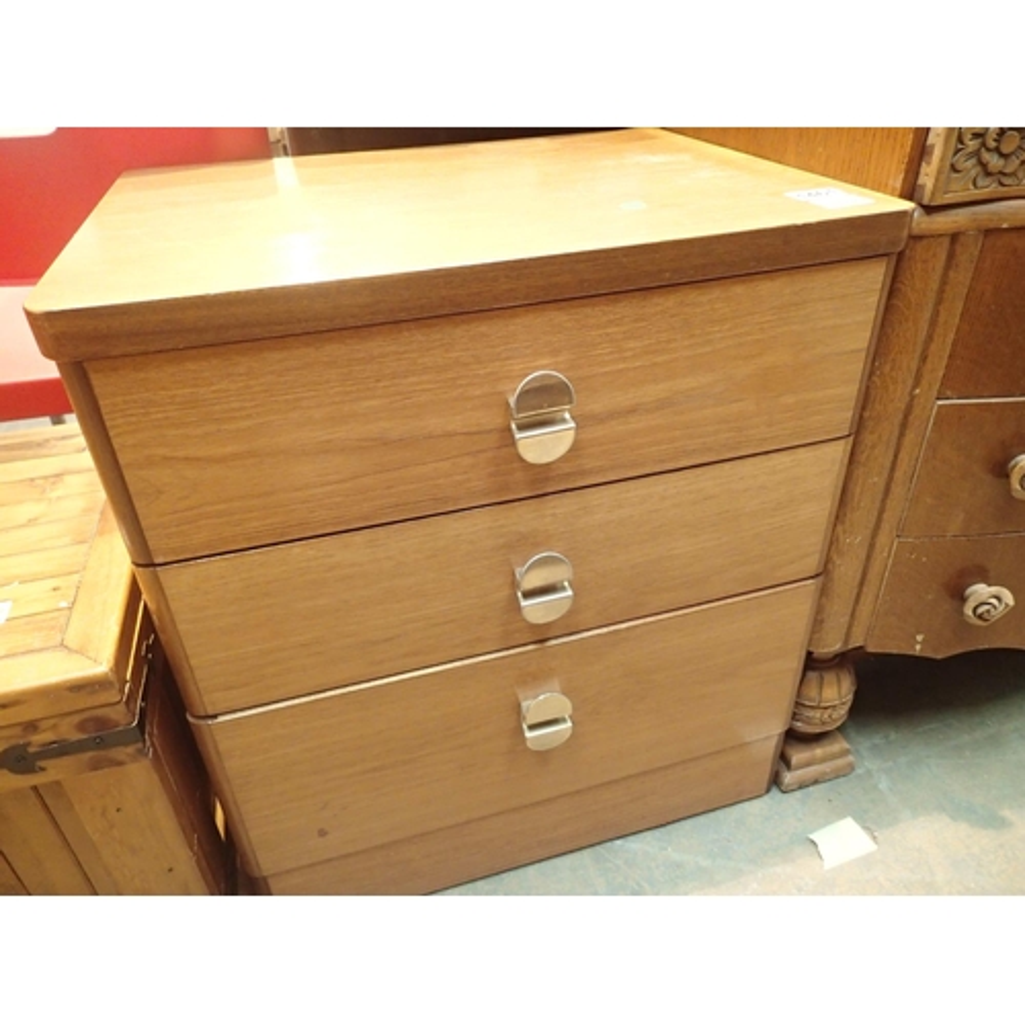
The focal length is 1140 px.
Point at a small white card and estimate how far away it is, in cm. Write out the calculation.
Position in the image: (831, 197)
Opposite edges: (786, 193), (872, 201)
Apparent size = sqrt((872 - 786)**2 + (201 - 193)**2) = 86 px
Real size ~ 6.1 cm
Depth = focal length * real size / apparent size = 1140 * 6.1 / 86 = 80.9 cm
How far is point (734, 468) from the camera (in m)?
0.849
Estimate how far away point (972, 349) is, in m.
0.860
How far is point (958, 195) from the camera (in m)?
0.794
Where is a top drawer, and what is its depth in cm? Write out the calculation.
Position in the image: (456, 406)
Opposite edges: (124, 462), (868, 339)
Apparent size = sqrt((868 - 124)**2 + (462 - 339)**2) = 754 px
Real size ~ 49.6 cm
Depth = focal length * real size / apparent size = 1140 * 49.6 / 754 = 75.0 cm
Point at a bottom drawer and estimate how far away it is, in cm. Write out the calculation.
Position in the image: (482, 736)
Opposite edges: (230, 804), (802, 657)
Apparent size = sqrt((802 - 230)**2 + (804 - 657)**2) = 591 px
Real size ~ 47.3 cm
Depth = focal length * real size / apparent size = 1140 * 47.3 / 591 = 91.2 cm
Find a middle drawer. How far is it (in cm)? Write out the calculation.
Position in the image: (476, 577)
Opposite edges: (169, 644), (833, 497)
Apparent size = sqrt((833 - 169)**2 + (644 - 497)**2) = 680 px
Real size ~ 49.1 cm
Depth = focal length * real size / apparent size = 1140 * 49.1 / 680 = 82.3 cm
